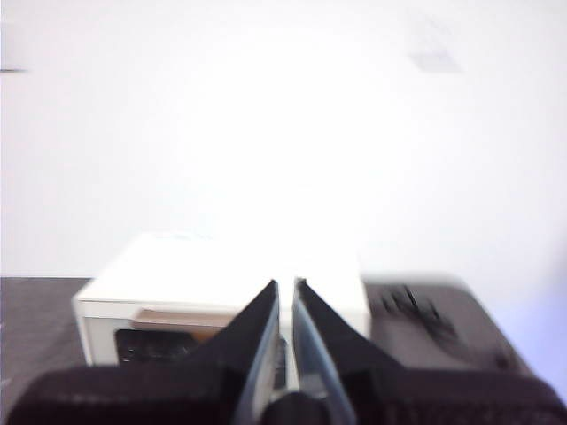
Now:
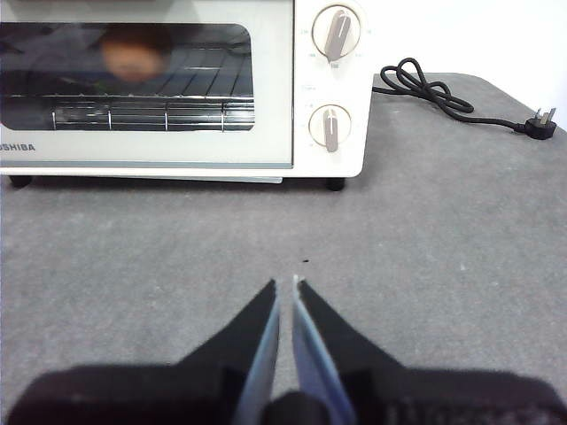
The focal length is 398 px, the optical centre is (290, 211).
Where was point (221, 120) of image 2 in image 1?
hidden
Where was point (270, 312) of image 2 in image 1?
on the gripper
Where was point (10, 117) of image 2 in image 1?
hidden
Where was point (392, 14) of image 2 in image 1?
[391, 248]
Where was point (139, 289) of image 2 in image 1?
out of view
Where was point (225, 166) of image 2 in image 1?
hidden
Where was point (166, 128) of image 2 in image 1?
hidden
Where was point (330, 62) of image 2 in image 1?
hidden
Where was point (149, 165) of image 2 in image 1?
hidden
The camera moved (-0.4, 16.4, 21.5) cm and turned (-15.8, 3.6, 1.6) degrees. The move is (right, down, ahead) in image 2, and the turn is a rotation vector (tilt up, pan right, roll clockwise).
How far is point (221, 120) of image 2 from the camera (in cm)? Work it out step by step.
In image 1: hidden, so can't triangulate
Estimated depth: about 34.9 cm
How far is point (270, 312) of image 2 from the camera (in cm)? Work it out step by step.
In image 1: it moves with the camera, so can't triangulate
Estimated depth: about 10.2 cm
